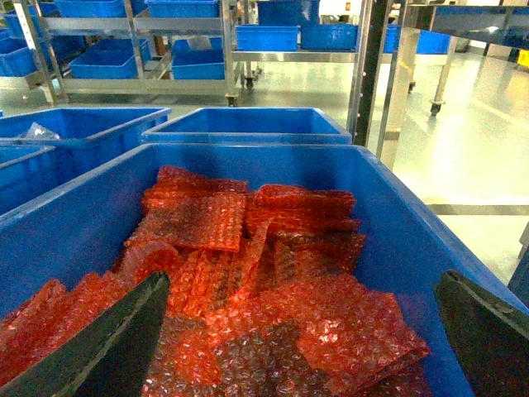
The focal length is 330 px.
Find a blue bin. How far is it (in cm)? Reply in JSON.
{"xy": [212, 124], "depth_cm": 96.7}
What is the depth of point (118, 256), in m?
0.405
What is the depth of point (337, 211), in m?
0.447
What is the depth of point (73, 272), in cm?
32.3
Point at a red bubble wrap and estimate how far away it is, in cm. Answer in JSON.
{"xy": [202, 222], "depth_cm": 41.1}
